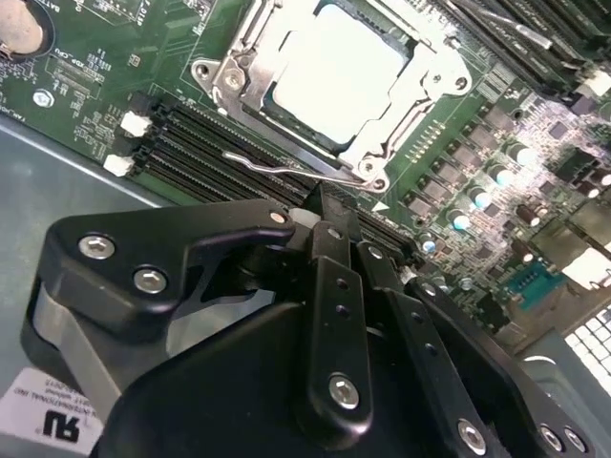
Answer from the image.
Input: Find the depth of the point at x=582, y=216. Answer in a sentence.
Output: The distance from the camera to the point at x=582, y=216 is 19.3 cm.
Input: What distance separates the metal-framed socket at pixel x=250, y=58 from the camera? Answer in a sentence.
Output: From the viewpoint of this photo, the metal-framed socket at pixel x=250, y=58 is 15.3 cm away.
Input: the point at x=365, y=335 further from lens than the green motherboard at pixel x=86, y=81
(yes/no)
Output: no
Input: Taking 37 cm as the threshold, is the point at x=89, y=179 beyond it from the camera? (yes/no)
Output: no
